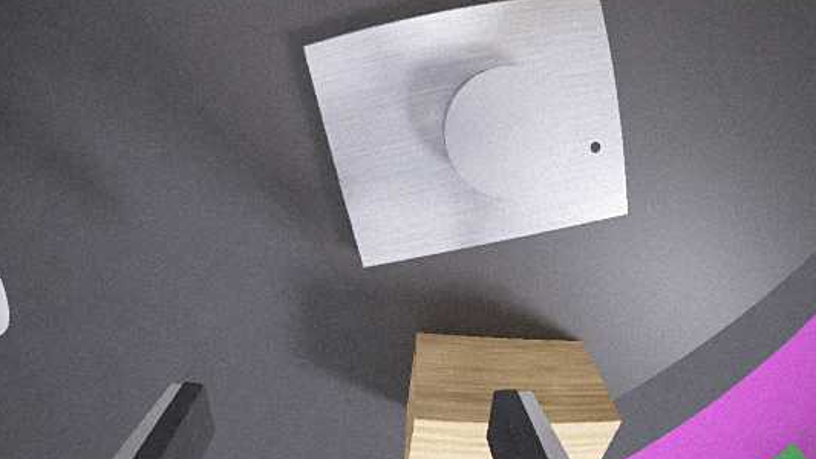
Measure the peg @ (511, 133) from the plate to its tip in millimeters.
13 millimetres
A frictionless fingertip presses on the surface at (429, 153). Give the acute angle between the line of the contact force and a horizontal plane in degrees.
90°
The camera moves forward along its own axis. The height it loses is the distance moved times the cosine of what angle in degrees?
21°
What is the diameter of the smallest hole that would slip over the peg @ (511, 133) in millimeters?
40 millimetres
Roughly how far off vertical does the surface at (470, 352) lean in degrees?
0°
